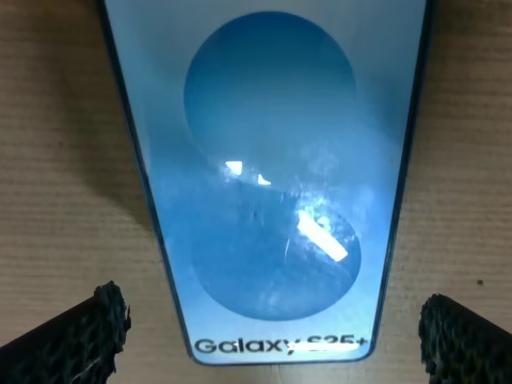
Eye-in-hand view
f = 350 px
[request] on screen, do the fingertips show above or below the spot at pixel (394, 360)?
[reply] above
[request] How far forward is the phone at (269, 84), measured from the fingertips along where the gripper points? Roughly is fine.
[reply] approx. 2 centimeters
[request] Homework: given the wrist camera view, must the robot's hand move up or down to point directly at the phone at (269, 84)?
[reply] up
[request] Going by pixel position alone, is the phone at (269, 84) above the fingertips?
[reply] yes
